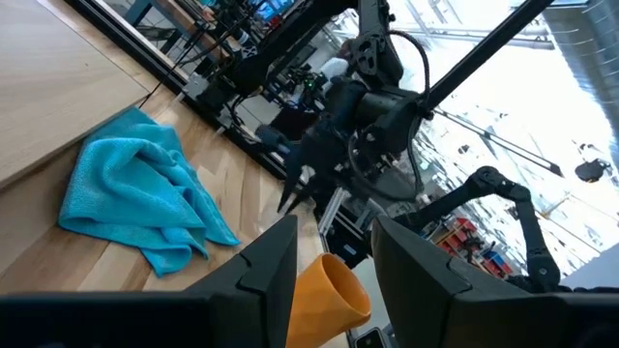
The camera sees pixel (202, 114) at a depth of 69.3 cm.
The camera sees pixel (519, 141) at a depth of 392.3 cm.
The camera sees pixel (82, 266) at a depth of 25.2 cm.
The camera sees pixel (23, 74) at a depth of 28.8 cm.
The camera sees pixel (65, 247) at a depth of 25.0 cm.
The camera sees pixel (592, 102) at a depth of 261.3 cm.
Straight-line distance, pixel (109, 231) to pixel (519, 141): 462.6 cm.
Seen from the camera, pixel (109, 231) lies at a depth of 28.9 cm.
